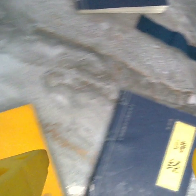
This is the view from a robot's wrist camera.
> Need the left-right offset of the loose strap at 169,37 wrt the fingertips.
A: right 3.0 in B: left 3.0 in
A
> Operator here: in the gripper camera, should I jog up or down to aim at the loose strap at 169,37?
A: up B: down
A
> How far must you still advance to be level with the loose strap at 169,37?
A: 7.8 in B: 15.5 in
A
